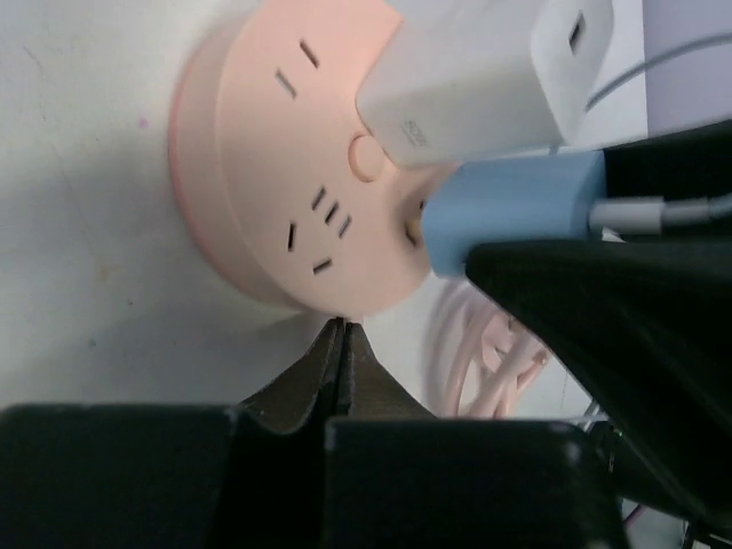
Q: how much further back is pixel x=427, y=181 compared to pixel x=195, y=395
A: approximately 25 millimeters
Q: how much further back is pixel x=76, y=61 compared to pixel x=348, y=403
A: approximately 27 millimeters
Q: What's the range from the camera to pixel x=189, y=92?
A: approximately 120 millimeters
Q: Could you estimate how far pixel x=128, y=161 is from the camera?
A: approximately 118 millimeters
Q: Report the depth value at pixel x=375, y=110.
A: approximately 131 millimeters
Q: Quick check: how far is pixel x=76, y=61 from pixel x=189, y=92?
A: approximately 26 millimeters
